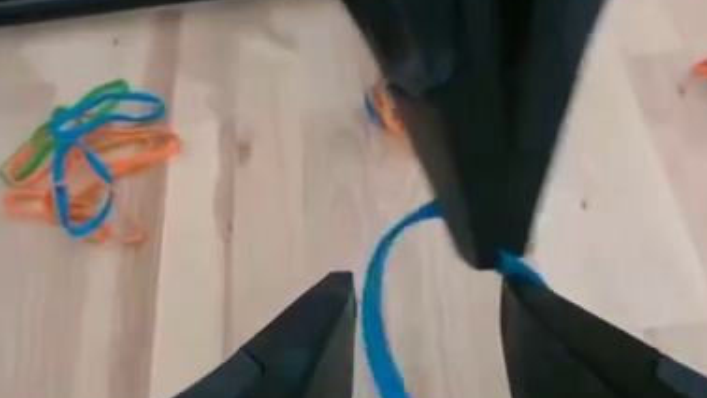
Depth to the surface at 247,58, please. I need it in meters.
about 0.464 m

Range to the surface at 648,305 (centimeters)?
about 34.2 cm

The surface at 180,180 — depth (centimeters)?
about 41.8 cm

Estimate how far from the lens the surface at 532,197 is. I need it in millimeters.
about 104 mm

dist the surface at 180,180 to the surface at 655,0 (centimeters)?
about 37.7 cm

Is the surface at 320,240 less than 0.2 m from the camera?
nope

